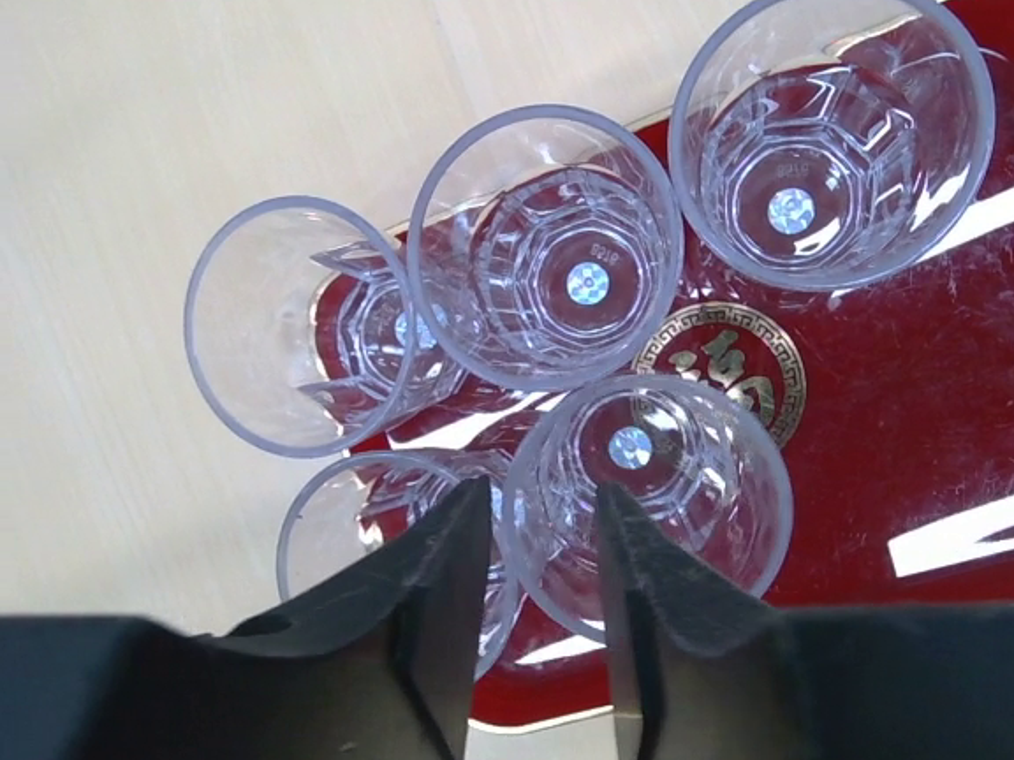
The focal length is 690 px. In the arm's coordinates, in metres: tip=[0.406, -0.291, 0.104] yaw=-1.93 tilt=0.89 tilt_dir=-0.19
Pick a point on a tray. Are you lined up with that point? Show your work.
Tray: at (986, 393)
Where the gripper would land if lowered vertically: (598, 465)
Gap right in the picture ≈ 0.117 m
Gap up in the picture ≈ 0.022 m
Picture right, in the arm's axes = (cos(yaw), sin(yaw)) = (cos(-1.93), sin(-1.93)) = (-0.352, -0.936)
Picture up, in the arm's axes = (-sin(yaw), cos(yaw)) = (0.936, -0.352)
Move = gap right * picture right + gap up * picture up = 0.117 * (-0.352, -0.936) + 0.022 * (0.936, -0.352) = (-0.021, -0.117) m
Goal = tip + move = (0.406, -0.291) + (-0.021, -0.117) = (0.385, -0.408) m
Distance to move = sqrt((-0.021)^2 + (-0.117)^2) = 0.119 m
Lined up (within 0.02 m)? 0.119 >= 0.02, so no
